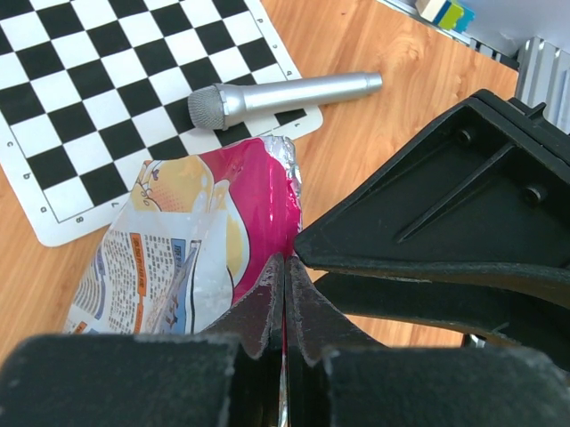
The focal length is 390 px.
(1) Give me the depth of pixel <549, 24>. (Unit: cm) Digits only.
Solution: 55.2
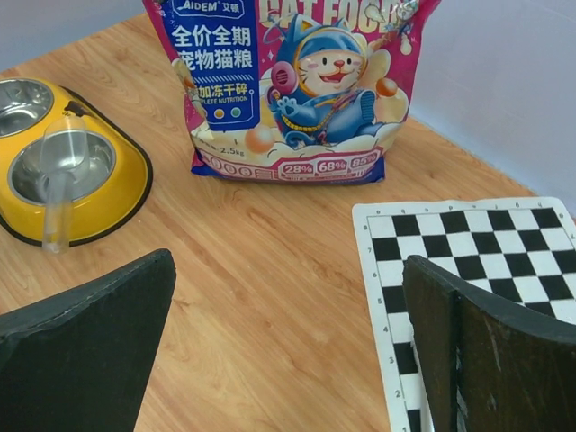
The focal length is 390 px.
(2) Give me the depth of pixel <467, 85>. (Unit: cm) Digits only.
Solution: 59.6
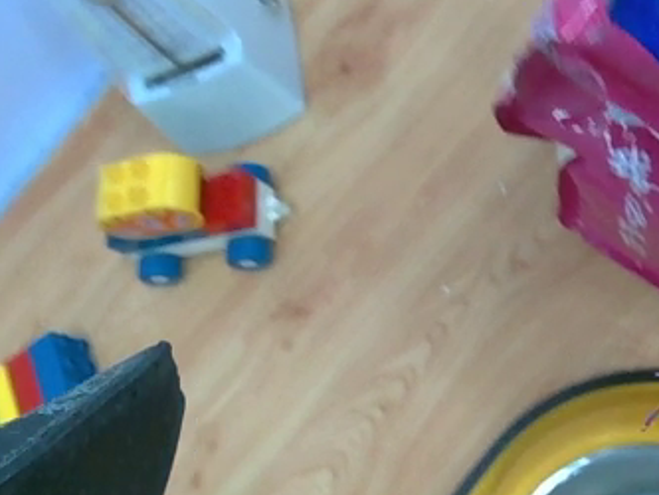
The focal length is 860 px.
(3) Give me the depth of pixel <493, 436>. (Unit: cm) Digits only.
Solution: 43.9
